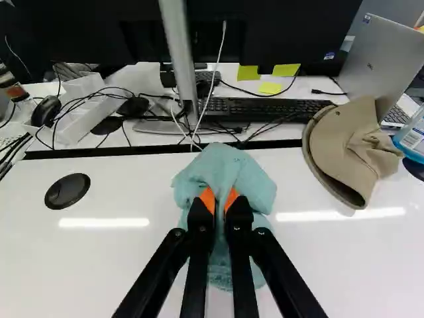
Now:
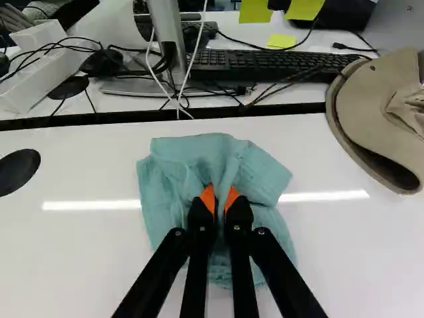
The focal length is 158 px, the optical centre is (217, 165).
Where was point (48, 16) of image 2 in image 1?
[91, 69]
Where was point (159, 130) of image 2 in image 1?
[178, 160]
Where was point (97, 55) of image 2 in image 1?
[129, 102]
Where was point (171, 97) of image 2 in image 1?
[186, 134]
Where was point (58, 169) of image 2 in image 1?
[105, 189]
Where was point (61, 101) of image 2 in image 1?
[103, 136]
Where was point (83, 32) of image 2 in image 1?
[117, 82]
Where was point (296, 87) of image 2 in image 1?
[281, 127]
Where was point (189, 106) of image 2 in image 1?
[199, 142]
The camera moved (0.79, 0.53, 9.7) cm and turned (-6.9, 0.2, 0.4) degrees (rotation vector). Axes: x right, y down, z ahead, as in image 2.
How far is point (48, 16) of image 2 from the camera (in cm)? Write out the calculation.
In image 1: (91, 69)
Lens distortion: too large to triangulate
Depth by eye ≈ 34.5 cm
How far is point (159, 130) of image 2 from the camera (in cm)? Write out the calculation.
In image 1: (178, 160)
Lens distortion: small
With the camera's turn undone = (178, 160) rotated by (6.9, -0.2, -0.4) degrees = (177, 141)
Shift in x = 177 - 159 = 18 px
Pixels from centre = 177 - 217 = -40 px
Depth = (focal length × move right - pixels from centre × move ahead) / shift = (158 × 0.79 - (-40) × 9.7) / 18 = (124.82 - (-388)) / 18 = 512.82 / 18 = 28.5 cm
